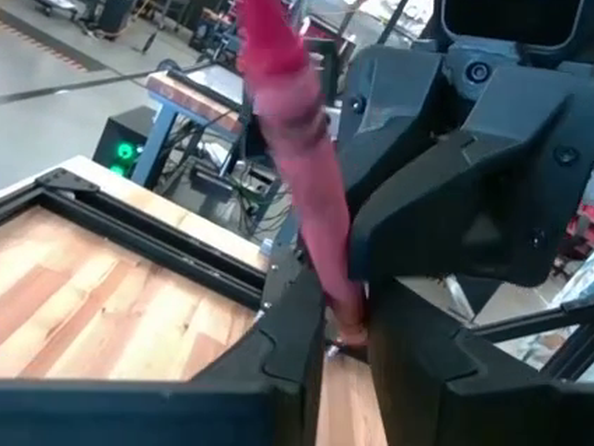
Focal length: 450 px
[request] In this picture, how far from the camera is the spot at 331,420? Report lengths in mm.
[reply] 495
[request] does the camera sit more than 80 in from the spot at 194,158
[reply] yes
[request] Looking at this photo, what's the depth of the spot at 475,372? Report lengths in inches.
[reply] 2.4
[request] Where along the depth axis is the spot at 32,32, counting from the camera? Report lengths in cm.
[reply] 427.4
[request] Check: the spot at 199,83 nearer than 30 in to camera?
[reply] no
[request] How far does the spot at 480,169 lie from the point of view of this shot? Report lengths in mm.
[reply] 106
